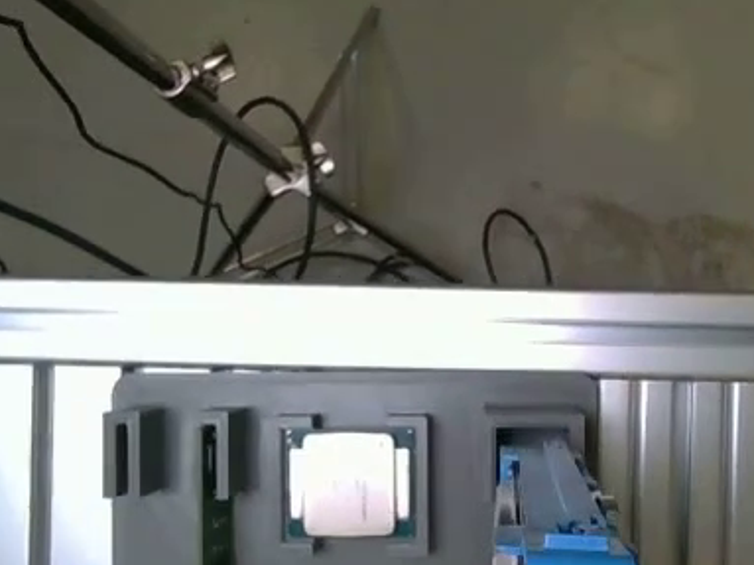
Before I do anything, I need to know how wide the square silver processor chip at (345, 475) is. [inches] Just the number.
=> 1.9
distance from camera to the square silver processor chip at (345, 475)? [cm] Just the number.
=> 31.5
